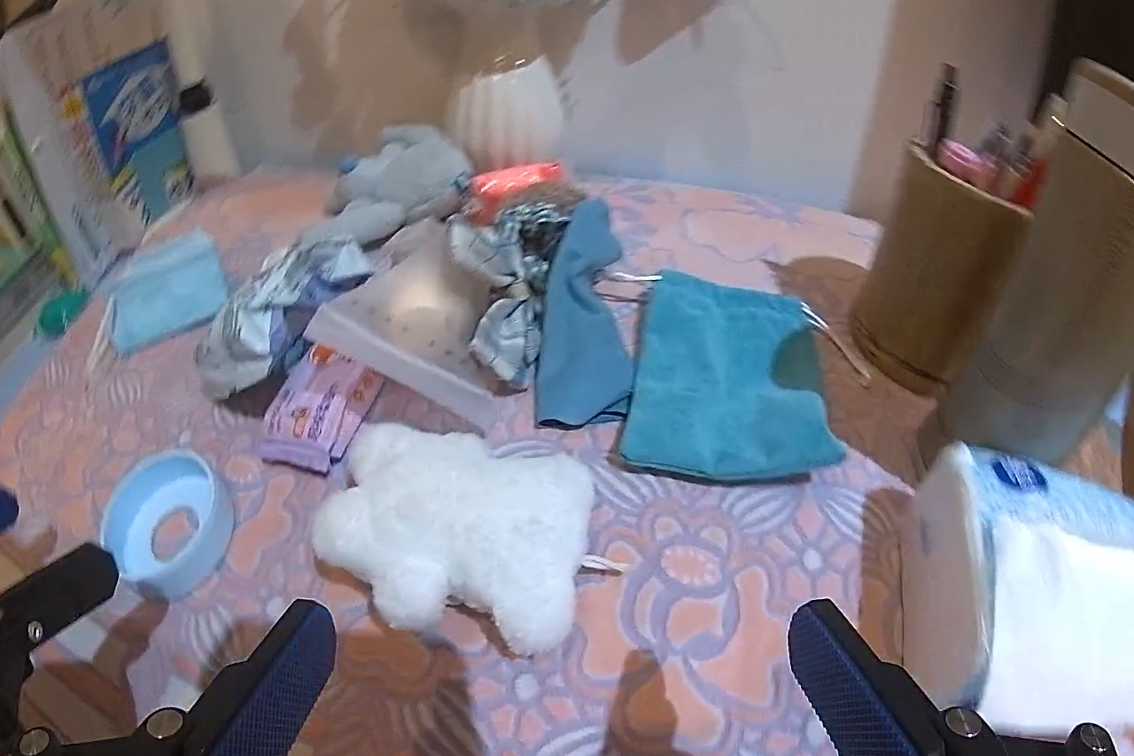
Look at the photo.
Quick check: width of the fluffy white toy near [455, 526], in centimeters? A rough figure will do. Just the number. 8
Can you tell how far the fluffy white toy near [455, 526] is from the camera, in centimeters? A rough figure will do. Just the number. 16
